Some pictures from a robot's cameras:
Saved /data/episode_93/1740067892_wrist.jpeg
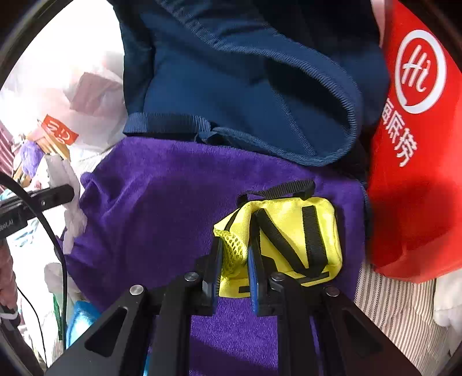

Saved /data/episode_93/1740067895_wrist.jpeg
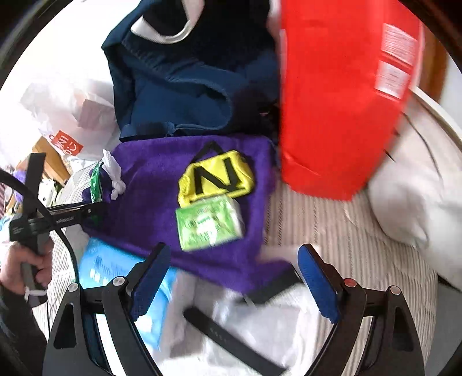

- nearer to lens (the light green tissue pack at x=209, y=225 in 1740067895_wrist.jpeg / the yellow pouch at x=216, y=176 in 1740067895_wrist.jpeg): The light green tissue pack.
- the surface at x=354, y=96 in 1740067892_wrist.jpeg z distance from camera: 8.3 cm.
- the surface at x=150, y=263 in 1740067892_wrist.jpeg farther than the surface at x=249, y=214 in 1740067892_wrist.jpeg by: 3.4 cm.
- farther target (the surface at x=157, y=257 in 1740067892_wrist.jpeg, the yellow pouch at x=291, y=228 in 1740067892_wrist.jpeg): The surface at x=157, y=257 in 1740067892_wrist.jpeg.
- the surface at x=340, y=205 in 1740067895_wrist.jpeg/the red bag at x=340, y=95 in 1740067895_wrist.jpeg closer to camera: The red bag at x=340, y=95 in 1740067895_wrist.jpeg.
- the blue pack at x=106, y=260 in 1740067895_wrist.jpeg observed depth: 15.6 cm.
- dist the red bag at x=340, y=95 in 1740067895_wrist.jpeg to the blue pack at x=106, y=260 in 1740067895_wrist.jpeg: 28.7 cm.
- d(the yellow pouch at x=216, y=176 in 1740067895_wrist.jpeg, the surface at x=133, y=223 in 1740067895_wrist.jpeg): 15.0 cm.
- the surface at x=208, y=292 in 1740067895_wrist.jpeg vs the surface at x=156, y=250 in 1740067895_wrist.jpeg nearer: The surface at x=156, y=250 in 1740067895_wrist.jpeg.
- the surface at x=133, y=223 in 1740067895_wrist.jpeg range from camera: 24.6 cm.
